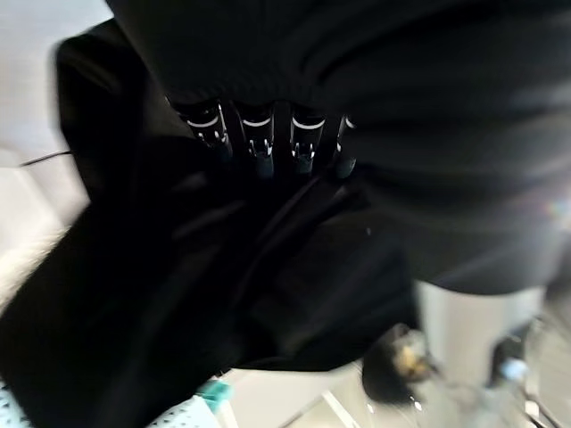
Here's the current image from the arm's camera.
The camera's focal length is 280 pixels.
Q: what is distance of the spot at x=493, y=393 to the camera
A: ~22.8 cm.
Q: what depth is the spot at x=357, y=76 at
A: ~5.4 cm.
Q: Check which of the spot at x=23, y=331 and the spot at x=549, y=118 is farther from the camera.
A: The spot at x=23, y=331.
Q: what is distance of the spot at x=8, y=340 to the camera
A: ~15.7 cm.
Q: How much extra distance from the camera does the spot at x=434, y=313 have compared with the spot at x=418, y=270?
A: ~7.1 cm.
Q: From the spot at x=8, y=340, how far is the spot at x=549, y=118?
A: ~24.9 cm.
